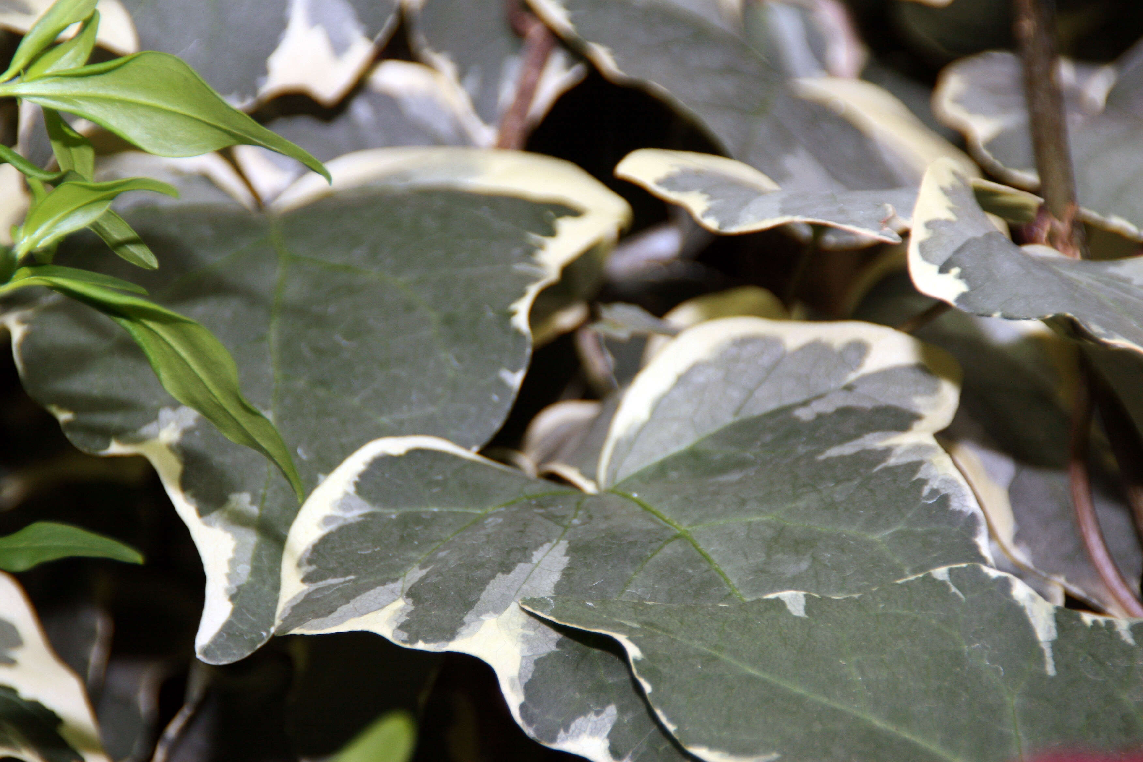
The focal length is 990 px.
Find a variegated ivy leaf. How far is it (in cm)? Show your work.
Location: (761, 197)
Endpoints: (615, 169), (907, 222)
Span in the image = sqrt((907 - 615)^2 + (222 - 169)^2) = 297 px
Physical span: about 5.1 cm
Distance from the camera = focal length * physical span / span in the image = 990 * 5.1 / 297 = 17.0 cm
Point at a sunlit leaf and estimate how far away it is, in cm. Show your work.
Location: (66, 50)
Endpoints: (24, 78), (99, 27)
Span in the image = sqrt((99 - 24)^2 + (78 - 27)^2) = 91 px
Physical span: about 1.2 cm
Distance from the camera = focal length * physical span / span in the image = 990 * 1.2 / 91 = 13.1 cm
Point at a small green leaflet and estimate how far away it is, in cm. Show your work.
Location: (76, 209)
Endpoints: (17, 236), (165, 183)
Span in the image = sqrt((165 - 17)^2 + (236 - 183)^2) = 157 px
Physical span: about 2.1 cm
Distance from the camera = focal length * physical span / span in the image = 990 * 2.1 / 157 = 13.2 cm
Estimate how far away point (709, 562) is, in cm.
15.6
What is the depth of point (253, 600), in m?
0.157
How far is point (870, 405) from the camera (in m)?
0.175
